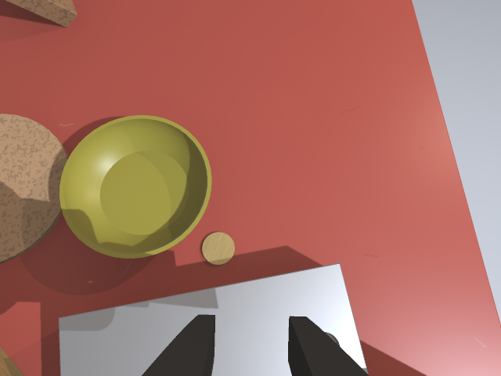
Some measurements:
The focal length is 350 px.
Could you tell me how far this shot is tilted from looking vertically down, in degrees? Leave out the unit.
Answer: 17
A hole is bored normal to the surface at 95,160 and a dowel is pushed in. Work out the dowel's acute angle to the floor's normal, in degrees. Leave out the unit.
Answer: 47
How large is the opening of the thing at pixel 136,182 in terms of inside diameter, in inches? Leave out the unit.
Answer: 3.3
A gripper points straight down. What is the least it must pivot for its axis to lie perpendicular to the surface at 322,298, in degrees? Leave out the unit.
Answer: 0
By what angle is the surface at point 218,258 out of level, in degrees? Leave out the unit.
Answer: 0
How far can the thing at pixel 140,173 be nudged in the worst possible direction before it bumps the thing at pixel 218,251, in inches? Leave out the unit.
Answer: 0.6
